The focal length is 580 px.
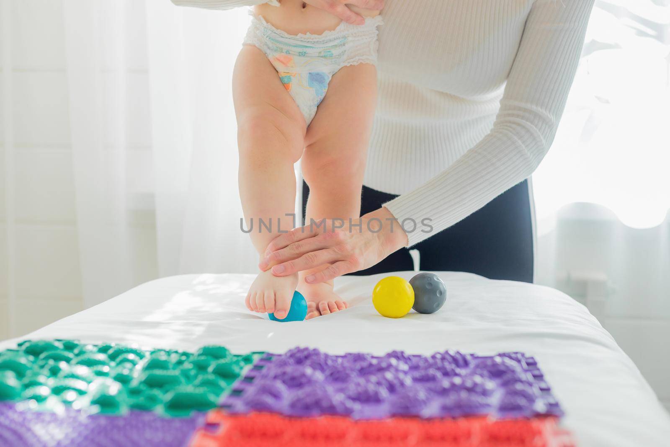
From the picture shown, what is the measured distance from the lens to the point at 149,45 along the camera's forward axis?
2064 millimetres

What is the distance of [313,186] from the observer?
3.78 feet

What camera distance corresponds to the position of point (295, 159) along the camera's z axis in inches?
41.4

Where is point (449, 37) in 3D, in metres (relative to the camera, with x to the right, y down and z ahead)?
(0.23, -0.37, 1.16)

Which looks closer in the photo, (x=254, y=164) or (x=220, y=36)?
(x=254, y=164)

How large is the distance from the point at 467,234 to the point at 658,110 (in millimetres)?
906

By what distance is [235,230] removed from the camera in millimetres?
2094

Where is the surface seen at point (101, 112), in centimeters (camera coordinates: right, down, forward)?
(-86, -41, 213)

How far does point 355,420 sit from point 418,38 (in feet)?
2.84

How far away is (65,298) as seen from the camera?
2303 mm

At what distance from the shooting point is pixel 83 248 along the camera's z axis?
2.18m

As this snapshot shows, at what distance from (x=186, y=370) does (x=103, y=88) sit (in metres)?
1.77

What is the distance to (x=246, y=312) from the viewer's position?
3.22 feet

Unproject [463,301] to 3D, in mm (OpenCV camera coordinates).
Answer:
(228, 138, 1026)

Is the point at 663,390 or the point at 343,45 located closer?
the point at 343,45

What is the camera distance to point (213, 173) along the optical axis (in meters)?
2.04

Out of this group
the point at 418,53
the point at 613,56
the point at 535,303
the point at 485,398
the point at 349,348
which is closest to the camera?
the point at 485,398

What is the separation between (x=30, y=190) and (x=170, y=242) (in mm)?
634

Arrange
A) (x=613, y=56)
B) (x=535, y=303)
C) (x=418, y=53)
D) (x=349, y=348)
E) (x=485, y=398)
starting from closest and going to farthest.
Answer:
(x=485, y=398) < (x=349, y=348) < (x=535, y=303) < (x=418, y=53) < (x=613, y=56)

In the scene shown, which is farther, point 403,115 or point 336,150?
point 403,115

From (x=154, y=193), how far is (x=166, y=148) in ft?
0.56

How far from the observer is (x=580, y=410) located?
1.82 ft

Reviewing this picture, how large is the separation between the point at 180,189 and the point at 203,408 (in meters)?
1.67
